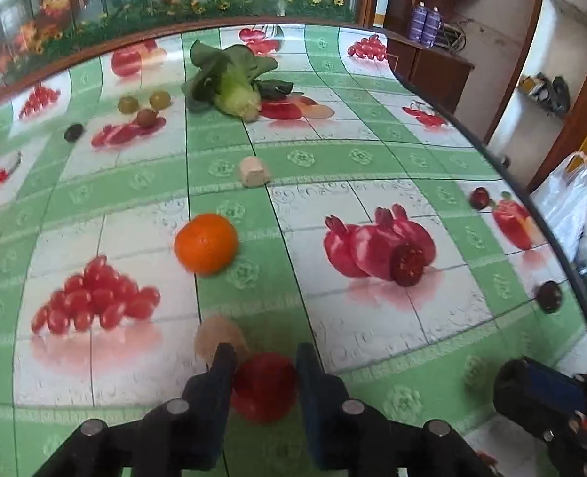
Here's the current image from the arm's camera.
<question>how much behind the surface at (420, 224) is the surface at (343, 43)
Tell me briefly.</question>
<answer>About 20.0 centimetres further away.</answer>
<question>What distance separates the surface at (346, 78) from the camera? Tell me briefly.</question>
<answer>That's 40.2 centimetres.</answer>
<question>Could you work out the distance between the surface at (195, 60) and the surface at (343, 43)? Tell me briefly.</question>
<answer>I'd say 28.8 centimetres.</answer>
<question>Depth reading at the surface at (249, 98)? Tell me briefly.</question>
<answer>Approximately 26.6 centimetres.</answer>
<question>Check whether the distance from the camera to the surface at (252, 194) exceeds 50 centimetres. True or false?</question>
<answer>false</answer>
<question>How far away from the viewer does the surface at (151, 149) sit? Tell me briefly.</question>
<answer>It's 24.1 centimetres away.</answer>
<question>what is distance of the surface at (195, 60) to the camera
Tell me briefly.</question>
<answer>25.5 centimetres.</answer>
